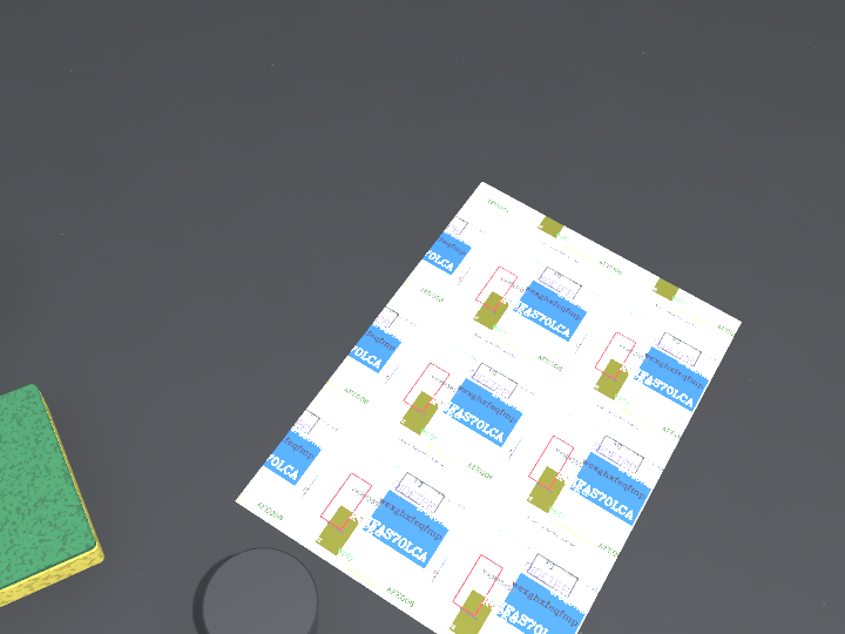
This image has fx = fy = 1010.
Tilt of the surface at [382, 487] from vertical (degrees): 90 deg
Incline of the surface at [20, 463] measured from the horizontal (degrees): 0 deg
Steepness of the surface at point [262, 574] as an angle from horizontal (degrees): 0 deg
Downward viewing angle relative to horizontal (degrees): 59 deg
